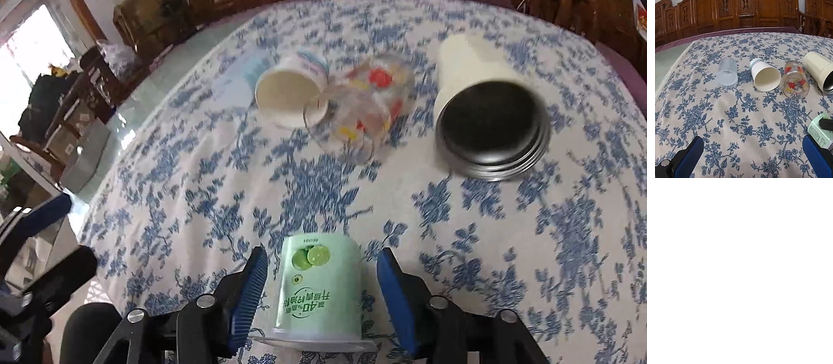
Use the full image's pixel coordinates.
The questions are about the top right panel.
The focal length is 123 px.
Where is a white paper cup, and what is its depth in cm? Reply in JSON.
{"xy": [765, 78], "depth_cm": 29.4}
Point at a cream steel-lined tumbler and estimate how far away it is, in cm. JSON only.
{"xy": [825, 73], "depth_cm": 25.8}
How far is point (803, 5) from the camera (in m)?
1.042
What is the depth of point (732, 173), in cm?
18.4
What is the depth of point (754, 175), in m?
0.182
